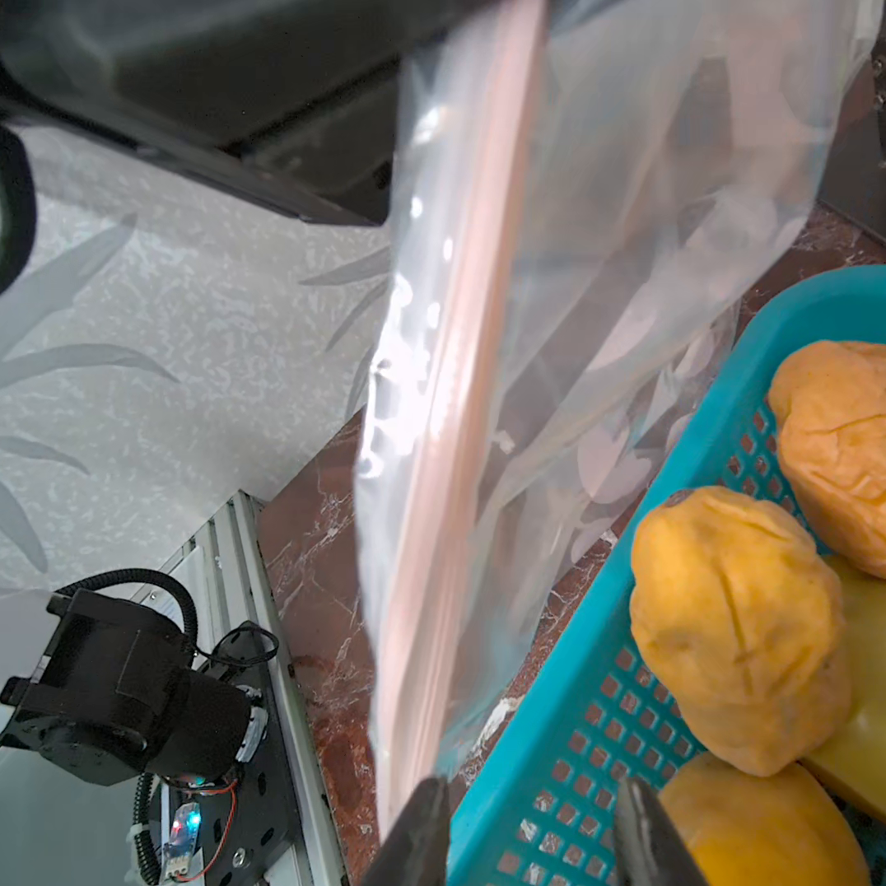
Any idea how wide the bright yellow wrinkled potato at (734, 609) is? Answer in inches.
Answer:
2.3 in.
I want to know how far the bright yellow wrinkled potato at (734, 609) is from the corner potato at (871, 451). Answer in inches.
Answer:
3.1 in.
